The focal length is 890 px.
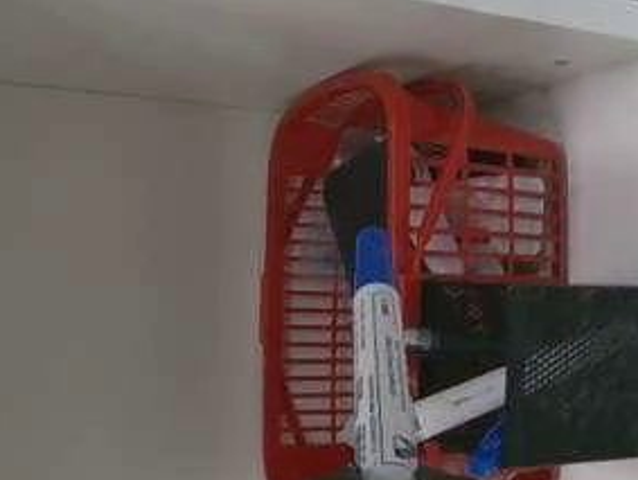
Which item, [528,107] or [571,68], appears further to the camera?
[528,107]

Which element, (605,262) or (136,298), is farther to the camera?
(136,298)

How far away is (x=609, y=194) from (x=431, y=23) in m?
0.14

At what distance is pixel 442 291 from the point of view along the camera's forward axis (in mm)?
388

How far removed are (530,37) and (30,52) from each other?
0.24 metres

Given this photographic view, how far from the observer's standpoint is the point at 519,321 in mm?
334

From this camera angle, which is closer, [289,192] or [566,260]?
[566,260]

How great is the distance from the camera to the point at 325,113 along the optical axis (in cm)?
53.2

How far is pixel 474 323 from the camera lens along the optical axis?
36.8 centimetres

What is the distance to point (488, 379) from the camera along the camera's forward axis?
0.36m

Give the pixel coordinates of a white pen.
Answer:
(377, 384)

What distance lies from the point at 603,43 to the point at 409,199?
11.4 cm

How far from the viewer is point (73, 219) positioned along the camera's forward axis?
1.746 ft

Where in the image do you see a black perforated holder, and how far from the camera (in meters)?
(571, 375), 0.344 meters

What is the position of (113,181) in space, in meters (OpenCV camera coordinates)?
(-0.124, -0.035, 0.542)

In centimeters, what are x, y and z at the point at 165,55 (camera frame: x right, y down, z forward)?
(-7.6, -9.2, 44.9)

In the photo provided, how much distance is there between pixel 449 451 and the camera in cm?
39.1

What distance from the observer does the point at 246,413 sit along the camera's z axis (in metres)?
0.57

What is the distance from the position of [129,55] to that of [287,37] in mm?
90
